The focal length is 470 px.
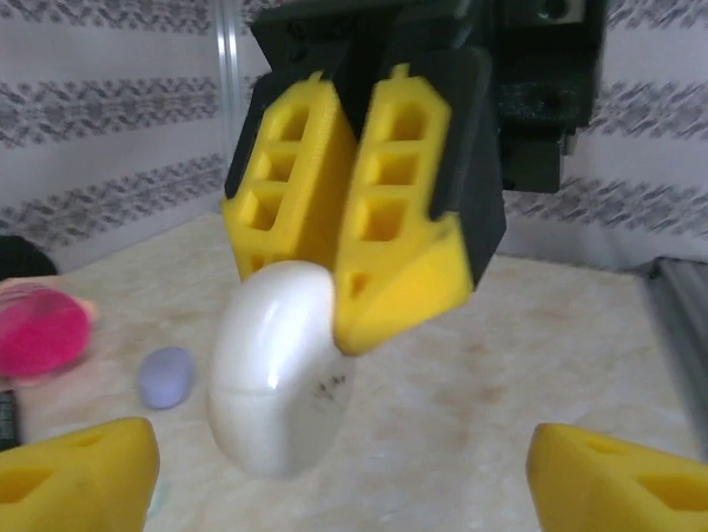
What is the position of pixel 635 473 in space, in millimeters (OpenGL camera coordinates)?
(42, -31, -70)

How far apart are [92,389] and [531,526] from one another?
0.35 meters

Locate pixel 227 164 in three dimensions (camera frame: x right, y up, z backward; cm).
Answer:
(-24.3, 19.5, -88.9)

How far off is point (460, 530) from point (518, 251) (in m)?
0.56

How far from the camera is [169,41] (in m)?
0.71

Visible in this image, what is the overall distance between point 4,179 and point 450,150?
601 millimetres

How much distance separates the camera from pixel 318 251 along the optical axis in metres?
0.13

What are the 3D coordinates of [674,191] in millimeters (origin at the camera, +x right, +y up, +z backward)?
(447, 104, -658)

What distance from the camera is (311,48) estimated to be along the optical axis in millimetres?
130

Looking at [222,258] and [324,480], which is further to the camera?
[222,258]

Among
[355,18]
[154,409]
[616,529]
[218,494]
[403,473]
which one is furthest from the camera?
[154,409]

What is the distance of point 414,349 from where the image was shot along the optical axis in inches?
18.02

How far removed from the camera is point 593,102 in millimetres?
122

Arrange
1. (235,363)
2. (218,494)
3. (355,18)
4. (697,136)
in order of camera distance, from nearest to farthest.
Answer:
1. (235,363)
2. (355,18)
3. (218,494)
4. (697,136)

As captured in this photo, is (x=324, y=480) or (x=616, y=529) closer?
(x=616, y=529)

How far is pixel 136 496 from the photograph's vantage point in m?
0.08

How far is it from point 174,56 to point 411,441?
2.264ft

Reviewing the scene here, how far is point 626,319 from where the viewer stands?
1.714 ft

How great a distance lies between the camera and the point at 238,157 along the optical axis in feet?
0.42

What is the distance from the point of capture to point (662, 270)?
2.144 ft

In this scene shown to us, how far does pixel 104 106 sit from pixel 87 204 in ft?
0.45

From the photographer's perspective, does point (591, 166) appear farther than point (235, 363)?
Yes

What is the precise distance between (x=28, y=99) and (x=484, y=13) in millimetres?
607
